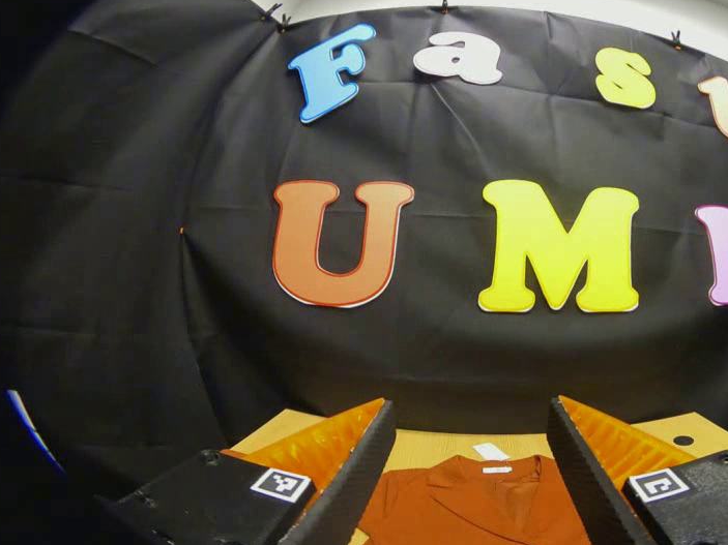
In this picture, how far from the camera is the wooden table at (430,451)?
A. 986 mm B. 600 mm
B

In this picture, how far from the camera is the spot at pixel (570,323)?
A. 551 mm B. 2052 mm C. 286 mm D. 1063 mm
A

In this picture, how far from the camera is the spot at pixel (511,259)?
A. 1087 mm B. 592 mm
B

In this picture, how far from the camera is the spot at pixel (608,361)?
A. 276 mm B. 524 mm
B

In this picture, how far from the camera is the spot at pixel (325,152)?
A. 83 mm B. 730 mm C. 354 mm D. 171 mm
B

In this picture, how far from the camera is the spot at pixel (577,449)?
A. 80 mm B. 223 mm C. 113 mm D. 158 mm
A

